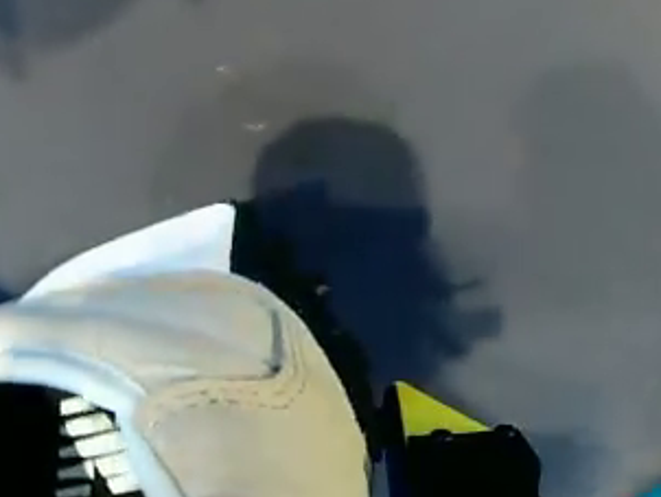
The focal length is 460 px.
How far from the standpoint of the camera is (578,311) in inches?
7.55

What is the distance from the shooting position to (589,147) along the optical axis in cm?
17.7

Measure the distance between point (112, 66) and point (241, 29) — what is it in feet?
0.189

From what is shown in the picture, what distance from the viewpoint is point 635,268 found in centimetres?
18.8

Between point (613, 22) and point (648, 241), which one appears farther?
point (648, 241)

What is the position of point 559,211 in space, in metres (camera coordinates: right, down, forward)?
(0.099, -0.015, 0.182)

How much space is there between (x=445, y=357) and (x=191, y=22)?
0.177 meters

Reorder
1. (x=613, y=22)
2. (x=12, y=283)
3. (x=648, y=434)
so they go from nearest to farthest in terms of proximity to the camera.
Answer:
1. (x=613, y=22)
2. (x=12, y=283)
3. (x=648, y=434)

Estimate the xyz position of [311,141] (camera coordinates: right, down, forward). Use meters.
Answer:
(-0.007, -0.041, 0.175)

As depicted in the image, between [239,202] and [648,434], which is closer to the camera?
[239,202]

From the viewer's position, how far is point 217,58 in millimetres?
168

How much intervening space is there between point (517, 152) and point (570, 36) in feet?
0.197

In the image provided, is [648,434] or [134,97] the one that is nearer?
[134,97]

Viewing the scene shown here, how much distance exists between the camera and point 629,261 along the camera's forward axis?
0.188 metres

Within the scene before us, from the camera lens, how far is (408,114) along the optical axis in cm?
17.3

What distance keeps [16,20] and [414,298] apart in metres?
0.225

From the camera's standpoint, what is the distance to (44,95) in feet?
0.553

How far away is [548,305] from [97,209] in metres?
0.202

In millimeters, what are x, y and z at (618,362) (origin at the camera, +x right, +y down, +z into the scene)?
(146, 61, 198)

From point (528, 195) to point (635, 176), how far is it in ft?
0.196

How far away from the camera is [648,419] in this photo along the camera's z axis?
208 mm

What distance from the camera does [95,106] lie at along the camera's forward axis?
0.170 metres

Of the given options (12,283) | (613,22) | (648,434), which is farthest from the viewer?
(648,434)
